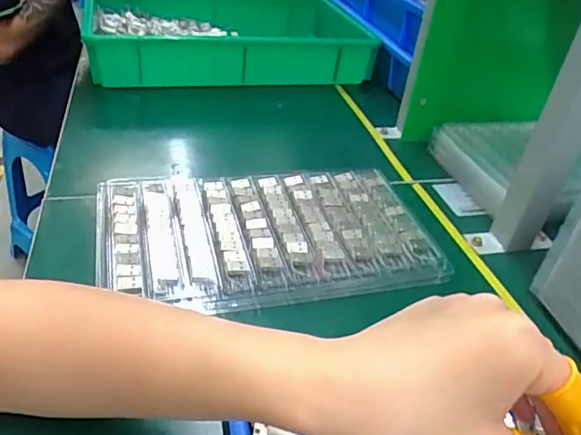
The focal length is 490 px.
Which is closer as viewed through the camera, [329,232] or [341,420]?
[341,420]

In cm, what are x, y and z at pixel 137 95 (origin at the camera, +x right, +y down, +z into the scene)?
(-22.3, -17.8, 71.9)

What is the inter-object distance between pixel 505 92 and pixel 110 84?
1.751 ft

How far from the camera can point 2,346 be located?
26.1 centimetres

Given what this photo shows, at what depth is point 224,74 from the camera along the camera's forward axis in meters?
0.73

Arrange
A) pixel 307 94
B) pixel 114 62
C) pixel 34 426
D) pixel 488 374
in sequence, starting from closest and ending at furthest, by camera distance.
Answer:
pixel 488 374 → pixel 34 426 → pixel 114 62 → pixel 307 94

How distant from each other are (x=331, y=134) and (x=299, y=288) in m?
0.26

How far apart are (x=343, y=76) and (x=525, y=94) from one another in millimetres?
283

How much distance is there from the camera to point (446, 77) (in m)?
0.59

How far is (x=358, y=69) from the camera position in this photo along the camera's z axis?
775 mm

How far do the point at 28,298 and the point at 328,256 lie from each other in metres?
0.23

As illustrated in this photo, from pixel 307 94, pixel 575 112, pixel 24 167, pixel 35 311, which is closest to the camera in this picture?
pixel 35 311

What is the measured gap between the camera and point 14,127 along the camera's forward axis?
1110 millimetres

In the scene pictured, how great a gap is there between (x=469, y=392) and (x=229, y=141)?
0.47 m

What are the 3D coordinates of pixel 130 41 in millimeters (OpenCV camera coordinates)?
(-210, -233, 651)

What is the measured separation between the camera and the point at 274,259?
41.6 cm

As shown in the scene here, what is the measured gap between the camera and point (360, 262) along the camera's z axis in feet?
1.40

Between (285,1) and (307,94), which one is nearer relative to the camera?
(307,94)

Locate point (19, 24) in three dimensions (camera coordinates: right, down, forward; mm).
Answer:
(-516, -368, 943)

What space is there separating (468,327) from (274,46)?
577 millimetres

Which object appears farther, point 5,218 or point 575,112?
point 5,218

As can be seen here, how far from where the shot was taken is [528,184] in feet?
1.45

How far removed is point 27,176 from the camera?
137.1 centimetres
